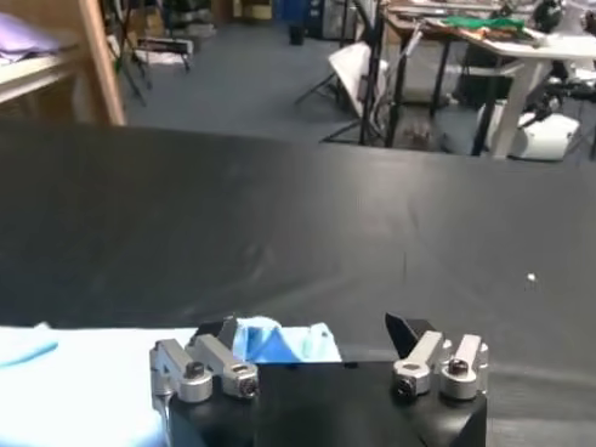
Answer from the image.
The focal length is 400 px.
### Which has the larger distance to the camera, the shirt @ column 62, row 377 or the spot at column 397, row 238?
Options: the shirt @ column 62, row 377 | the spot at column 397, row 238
the spot at column 397, row 238

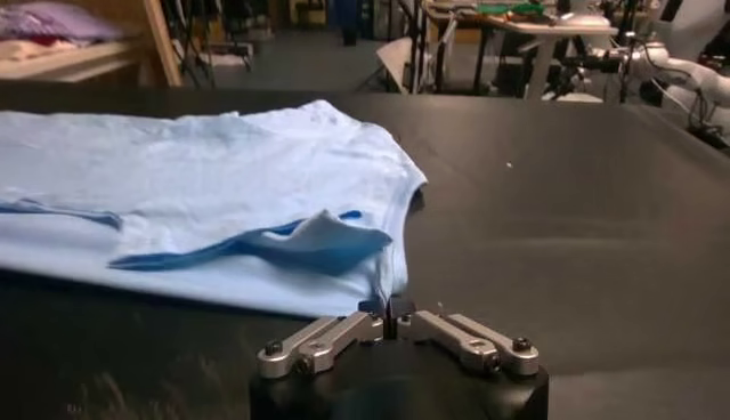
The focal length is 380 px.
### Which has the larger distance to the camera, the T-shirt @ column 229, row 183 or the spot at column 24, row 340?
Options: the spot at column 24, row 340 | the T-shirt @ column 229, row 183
the T-shirt @ column 229, row 183

